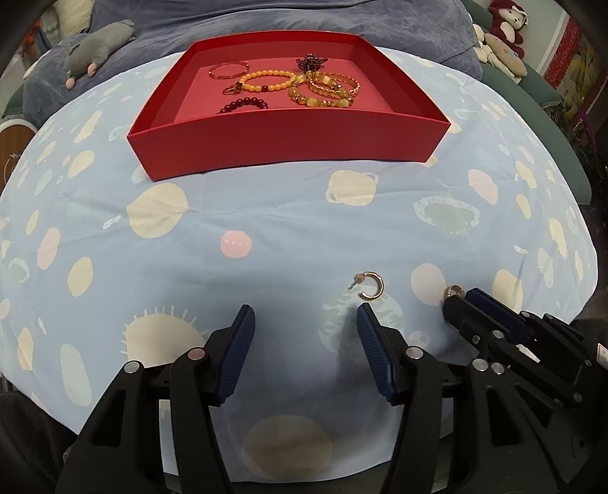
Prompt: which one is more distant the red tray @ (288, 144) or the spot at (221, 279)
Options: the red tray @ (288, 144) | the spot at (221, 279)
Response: the red tray @ (288, 144)

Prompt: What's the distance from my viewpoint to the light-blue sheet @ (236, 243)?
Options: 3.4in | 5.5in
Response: 5.5in

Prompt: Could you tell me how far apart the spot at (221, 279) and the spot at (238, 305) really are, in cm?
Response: 1.9cm.

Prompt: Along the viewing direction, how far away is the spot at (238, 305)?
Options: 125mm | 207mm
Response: 125mm

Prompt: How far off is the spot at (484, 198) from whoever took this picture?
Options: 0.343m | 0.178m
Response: 0.178m

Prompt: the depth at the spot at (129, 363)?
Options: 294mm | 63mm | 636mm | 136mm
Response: 63mm

